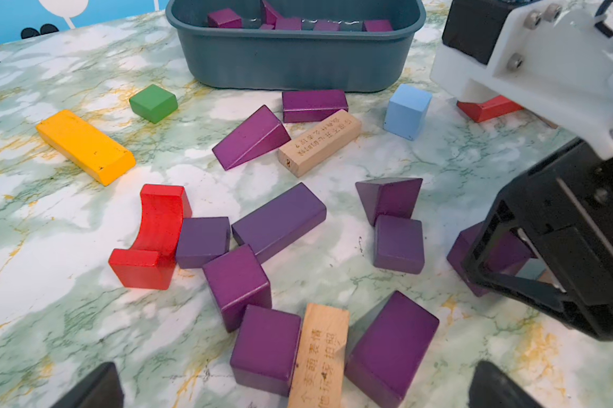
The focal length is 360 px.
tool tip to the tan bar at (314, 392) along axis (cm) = 4.9
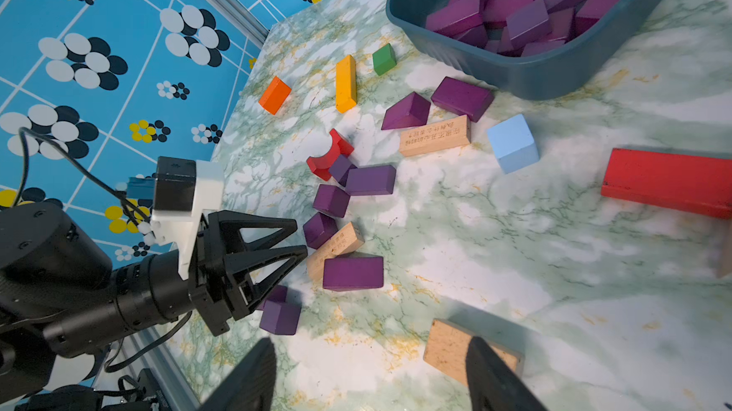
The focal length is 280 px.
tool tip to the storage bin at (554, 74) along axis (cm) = 16.3
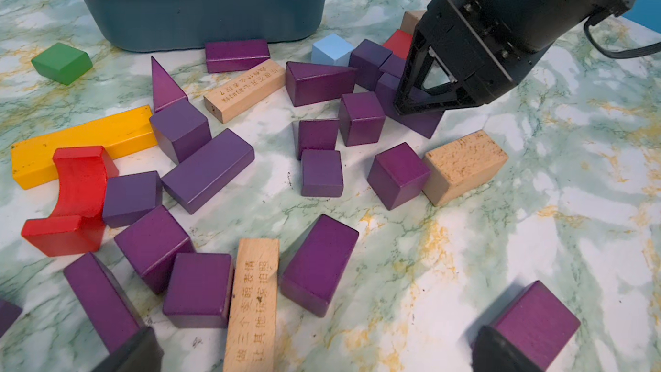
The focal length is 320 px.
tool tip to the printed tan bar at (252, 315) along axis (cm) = 5.7
